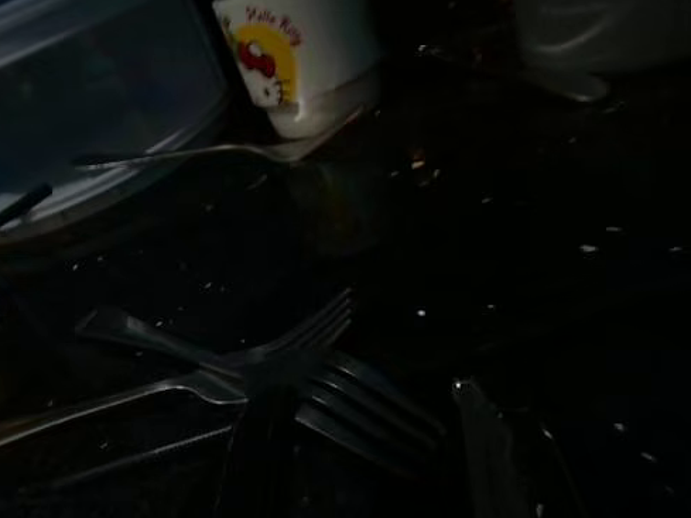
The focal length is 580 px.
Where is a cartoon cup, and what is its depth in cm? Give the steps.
Pixel: (304, 48)
Edges: (241, 75), (370, 21)
Span in pixels = sqrt((370 - 241)^2 + (75 - 21)^2) = 140 px
True span: about 7.7 cm
Depth = focal length * true span / span in pixels = 580 * 7.7 / 140 = 31.9 cm
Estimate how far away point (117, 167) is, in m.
0.36
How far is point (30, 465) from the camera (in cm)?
18.8
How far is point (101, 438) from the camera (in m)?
0.18
